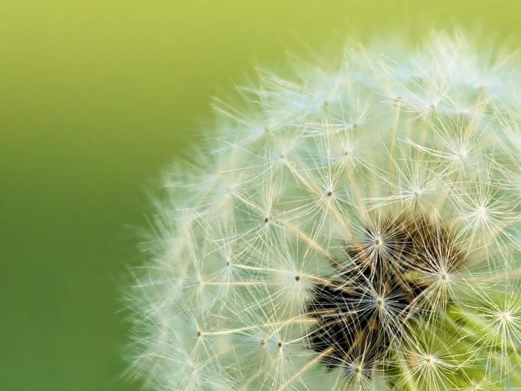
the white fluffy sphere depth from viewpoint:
3 inches
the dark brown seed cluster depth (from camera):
3 inches
